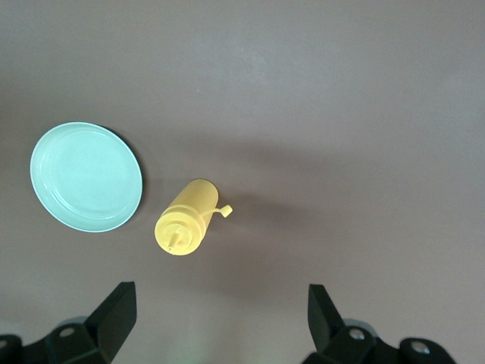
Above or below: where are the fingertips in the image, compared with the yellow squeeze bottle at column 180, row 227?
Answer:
below
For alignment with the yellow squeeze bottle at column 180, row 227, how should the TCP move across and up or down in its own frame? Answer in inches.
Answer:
2.6 inches left / 0.8 inches down
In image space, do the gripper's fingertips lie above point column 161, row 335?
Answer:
yes
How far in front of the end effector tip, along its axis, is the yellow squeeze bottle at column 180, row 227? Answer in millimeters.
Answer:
205 millimeters
